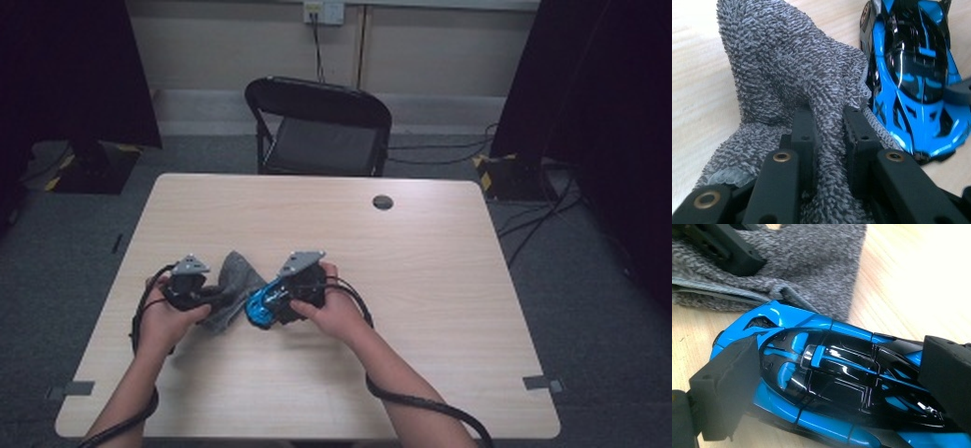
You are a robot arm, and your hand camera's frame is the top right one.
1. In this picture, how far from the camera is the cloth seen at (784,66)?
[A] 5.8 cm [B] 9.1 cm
B
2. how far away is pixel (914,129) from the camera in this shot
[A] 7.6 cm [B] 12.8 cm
B
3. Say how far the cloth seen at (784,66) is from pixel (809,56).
1.1 cm.
